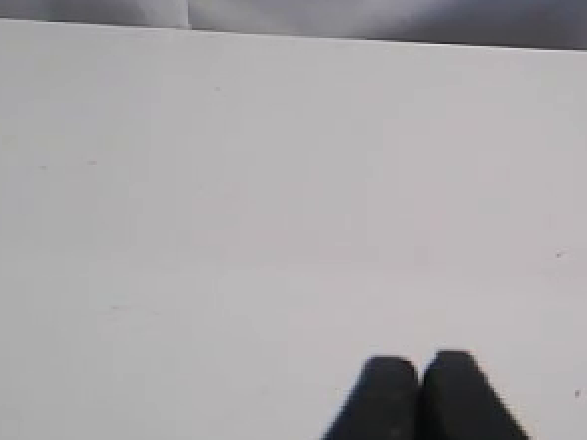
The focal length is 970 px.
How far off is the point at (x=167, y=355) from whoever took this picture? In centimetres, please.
41 centimeters
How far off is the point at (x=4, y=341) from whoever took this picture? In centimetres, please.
42 centimeters
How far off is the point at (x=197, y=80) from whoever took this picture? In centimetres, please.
61 centimeters
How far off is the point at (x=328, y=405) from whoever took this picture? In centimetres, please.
38 centimeters
